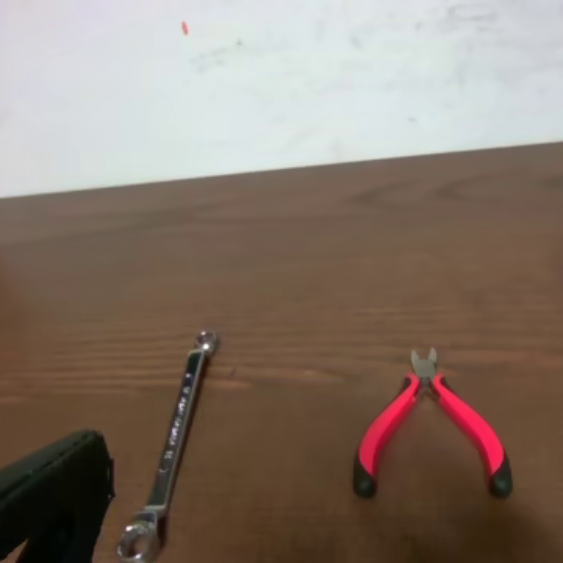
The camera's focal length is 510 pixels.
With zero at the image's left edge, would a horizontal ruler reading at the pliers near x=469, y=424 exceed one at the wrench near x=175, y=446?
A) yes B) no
A)
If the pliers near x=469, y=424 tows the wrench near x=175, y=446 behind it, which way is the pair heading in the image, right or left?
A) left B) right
B)
